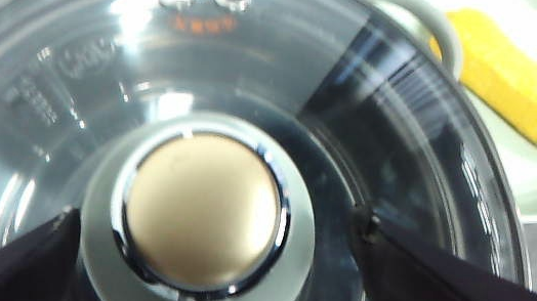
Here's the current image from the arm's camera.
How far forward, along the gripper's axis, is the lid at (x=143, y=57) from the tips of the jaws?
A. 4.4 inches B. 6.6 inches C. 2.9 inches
A
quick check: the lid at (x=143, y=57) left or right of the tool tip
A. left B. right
A
